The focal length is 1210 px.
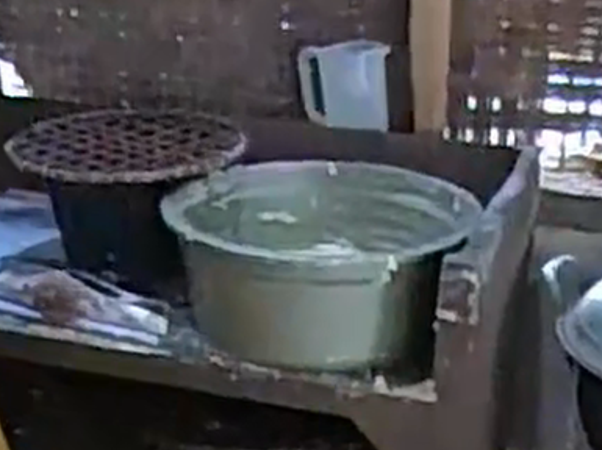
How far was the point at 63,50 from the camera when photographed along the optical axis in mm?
2407

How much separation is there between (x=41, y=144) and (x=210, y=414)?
0.488 meters

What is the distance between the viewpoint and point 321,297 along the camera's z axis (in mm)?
1556

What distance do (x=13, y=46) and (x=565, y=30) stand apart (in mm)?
1091

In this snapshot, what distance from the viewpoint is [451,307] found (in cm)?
146.3

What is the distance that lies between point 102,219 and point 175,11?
0.557 meters

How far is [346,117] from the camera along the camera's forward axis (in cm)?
217.7

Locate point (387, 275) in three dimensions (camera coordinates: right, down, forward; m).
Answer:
(0.106, 0.063, 1.521)

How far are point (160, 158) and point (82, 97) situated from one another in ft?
2.318

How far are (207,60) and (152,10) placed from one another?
0.146 meters

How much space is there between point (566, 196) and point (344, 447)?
0.677 metres

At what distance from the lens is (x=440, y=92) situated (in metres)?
2.155

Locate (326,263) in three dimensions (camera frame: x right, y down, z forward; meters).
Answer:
(0.030, 0.047, 1.500)

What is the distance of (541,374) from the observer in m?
2.113

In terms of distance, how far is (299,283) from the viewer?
1.563 metres

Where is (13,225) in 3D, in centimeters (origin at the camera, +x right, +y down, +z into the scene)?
(-53.3, 0.1, 220.2)

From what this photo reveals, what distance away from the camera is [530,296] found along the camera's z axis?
209.1cm

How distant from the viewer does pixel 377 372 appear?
1555 millimetres
